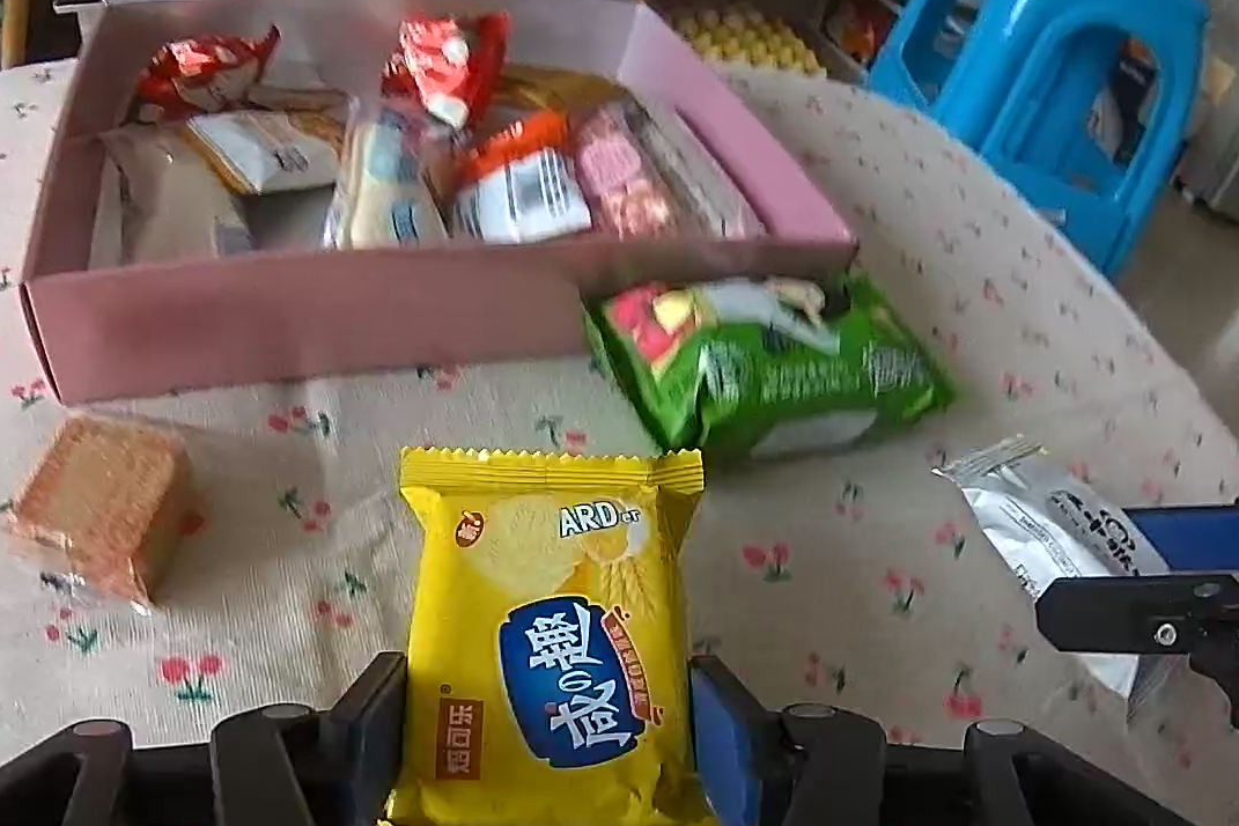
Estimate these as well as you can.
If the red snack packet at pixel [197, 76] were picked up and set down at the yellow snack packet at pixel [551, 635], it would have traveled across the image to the right.
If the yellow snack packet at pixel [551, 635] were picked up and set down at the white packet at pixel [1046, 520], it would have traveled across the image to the right.
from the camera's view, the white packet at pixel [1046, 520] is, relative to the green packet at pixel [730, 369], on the right.
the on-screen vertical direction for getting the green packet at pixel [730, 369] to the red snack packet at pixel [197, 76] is up
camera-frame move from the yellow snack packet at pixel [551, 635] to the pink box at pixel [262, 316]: 8 centimetres to the left, 7 centimetres up and 7 centimetres forward
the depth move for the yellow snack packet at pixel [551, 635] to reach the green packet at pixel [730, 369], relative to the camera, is farther
